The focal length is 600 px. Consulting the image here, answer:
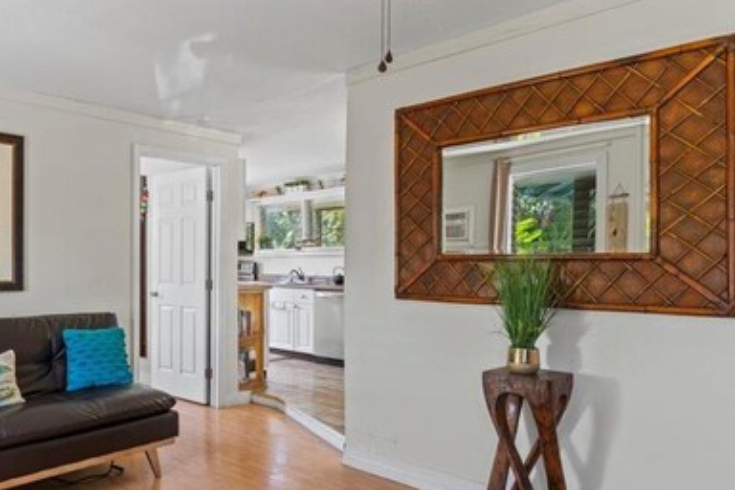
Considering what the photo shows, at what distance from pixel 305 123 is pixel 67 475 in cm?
312

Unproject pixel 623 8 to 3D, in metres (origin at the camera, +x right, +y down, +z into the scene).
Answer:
(1.05, -1.00, 2.76)

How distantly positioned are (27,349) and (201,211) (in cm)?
206

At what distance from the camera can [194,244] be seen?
498 centimetres

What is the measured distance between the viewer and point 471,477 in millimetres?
3104

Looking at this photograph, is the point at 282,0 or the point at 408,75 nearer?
the point at 282,0

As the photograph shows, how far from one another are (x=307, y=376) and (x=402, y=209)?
329 centimetres

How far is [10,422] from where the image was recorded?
255 centimetres

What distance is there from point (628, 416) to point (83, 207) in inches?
135

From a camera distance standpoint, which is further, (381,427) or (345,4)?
(381,427)

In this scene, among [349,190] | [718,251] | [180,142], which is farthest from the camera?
[180,142]

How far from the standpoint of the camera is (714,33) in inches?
101

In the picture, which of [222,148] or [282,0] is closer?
[282,0]

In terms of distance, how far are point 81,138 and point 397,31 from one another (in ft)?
7.49

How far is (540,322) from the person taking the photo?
270cm

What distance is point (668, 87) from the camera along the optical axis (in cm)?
263

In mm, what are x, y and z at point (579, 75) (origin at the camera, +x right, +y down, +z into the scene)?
(913, -749, 2862)

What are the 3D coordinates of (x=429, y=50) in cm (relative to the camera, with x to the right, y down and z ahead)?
(31, -105, 336)

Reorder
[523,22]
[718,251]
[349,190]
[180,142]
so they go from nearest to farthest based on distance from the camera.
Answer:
1. [718,251]
2. [523,22]
3. [349,190]
4. [180,142]

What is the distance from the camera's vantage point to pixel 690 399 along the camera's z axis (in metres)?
2.57

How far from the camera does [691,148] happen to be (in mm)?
2586

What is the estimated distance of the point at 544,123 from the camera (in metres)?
2.94

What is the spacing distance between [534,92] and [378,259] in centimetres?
121
